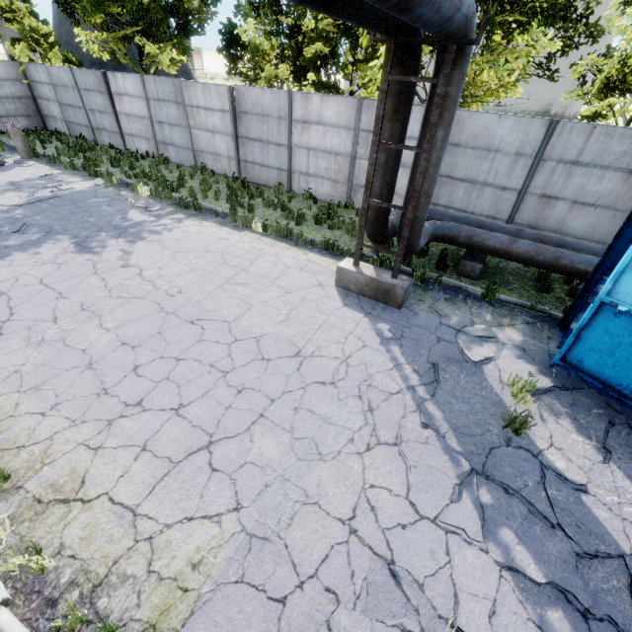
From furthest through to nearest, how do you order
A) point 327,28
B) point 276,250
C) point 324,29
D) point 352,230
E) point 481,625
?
point 324,29 > point 327,28 > point 352,230 > point 276,250 > point 481,625

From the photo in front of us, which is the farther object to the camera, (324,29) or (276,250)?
(324,29)

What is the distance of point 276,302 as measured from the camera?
7328mm

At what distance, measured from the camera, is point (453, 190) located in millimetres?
10602

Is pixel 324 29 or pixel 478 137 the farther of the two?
pixel 324 29

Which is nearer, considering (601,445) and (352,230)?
(601,445)

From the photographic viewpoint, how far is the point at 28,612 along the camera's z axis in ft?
9.86

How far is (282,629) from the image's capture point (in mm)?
3029

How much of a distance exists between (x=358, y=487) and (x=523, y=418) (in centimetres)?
293

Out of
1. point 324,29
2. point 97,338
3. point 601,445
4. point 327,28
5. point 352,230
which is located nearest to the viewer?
point 601,445

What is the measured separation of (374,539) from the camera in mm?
3672

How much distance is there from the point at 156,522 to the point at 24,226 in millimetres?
10581

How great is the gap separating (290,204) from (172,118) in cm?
893

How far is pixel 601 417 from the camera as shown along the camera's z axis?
5188 millimetres

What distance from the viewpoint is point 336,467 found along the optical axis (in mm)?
4320

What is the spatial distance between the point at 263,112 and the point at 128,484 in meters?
13.7

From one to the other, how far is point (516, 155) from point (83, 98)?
884 inches

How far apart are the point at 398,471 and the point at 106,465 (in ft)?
12.8

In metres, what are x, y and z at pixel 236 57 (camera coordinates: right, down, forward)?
(-4.34, -14.08, 17.23)

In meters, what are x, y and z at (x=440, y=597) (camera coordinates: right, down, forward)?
(1.30, 2.94, 3.29)

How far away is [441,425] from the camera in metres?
4.95

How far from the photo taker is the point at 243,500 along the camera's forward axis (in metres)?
3.92

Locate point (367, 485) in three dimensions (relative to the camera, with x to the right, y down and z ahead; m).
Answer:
(0.68, 2.23, 4.16)
